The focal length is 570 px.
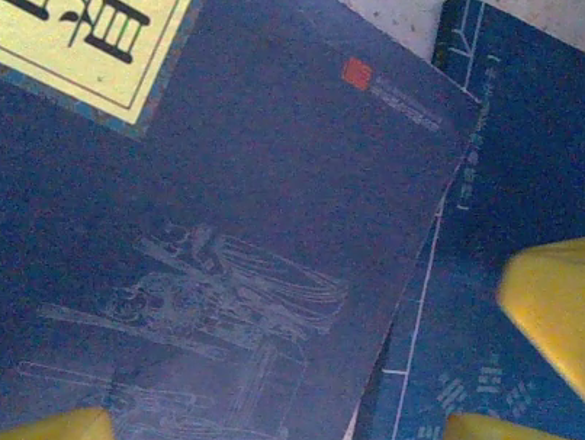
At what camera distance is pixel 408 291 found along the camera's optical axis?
166 mm

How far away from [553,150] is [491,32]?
1.75 inches

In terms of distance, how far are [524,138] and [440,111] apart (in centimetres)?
5.5

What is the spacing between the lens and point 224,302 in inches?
5.07

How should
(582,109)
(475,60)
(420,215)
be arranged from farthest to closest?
(582,109)
(475,60)
(420,215)

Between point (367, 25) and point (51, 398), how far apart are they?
4.20 inches

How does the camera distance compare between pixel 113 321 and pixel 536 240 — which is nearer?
pixel 113 321

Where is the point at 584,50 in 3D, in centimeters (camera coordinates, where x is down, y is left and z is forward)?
(-6.3, -10.8, 21.4)

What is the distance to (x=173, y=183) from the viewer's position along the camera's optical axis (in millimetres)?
118

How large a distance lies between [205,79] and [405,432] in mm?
123

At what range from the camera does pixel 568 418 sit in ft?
0.68

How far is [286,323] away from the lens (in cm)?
13.7

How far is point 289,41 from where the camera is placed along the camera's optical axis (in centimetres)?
12.1

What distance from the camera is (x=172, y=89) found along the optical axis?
0.371ft

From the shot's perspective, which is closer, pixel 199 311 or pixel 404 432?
pixel 199 311

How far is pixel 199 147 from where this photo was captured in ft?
0.39

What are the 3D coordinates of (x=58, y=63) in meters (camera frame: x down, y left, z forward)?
(-0.029, 0.043, 0.103)

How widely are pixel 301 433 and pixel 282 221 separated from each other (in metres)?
0.06

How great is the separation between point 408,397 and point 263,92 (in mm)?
105

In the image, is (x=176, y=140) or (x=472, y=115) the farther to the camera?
(x=472, y=115)

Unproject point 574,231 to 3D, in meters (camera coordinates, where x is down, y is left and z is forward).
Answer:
(0.004, -0.095, 0.195)

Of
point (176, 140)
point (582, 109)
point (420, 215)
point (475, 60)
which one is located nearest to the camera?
point (176, 140)

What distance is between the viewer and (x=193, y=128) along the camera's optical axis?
4.59 inches
